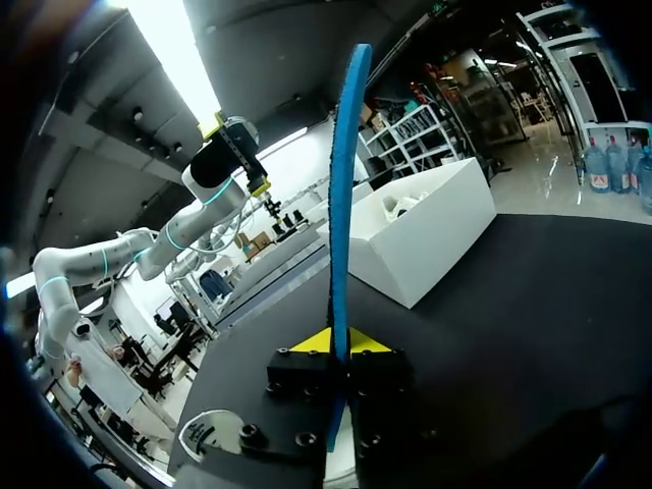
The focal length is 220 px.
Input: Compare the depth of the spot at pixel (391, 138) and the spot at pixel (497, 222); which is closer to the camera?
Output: The spot at pixel (497, 222), it seems.
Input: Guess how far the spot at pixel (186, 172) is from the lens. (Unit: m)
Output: Estimated at 0.36 m.
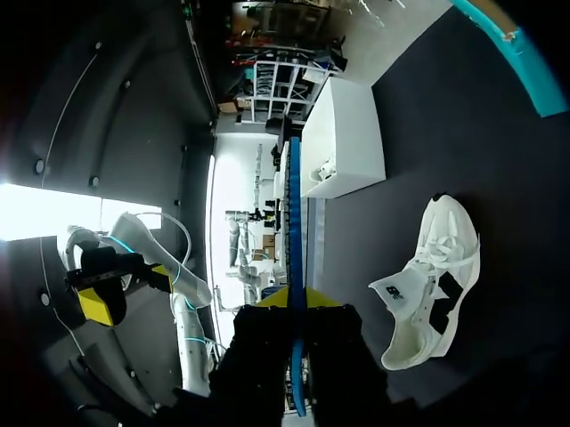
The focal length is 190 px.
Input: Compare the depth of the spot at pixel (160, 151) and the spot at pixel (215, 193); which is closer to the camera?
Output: The spot at pixel (160, 151), it seems.
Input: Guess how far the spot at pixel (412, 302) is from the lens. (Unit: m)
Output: Estimated at 0.18 m.
